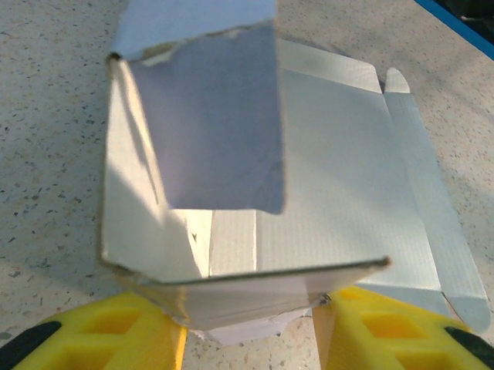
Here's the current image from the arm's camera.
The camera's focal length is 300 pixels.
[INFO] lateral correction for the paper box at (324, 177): right
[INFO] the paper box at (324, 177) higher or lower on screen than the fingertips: higher
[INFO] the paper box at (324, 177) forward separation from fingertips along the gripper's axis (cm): 13
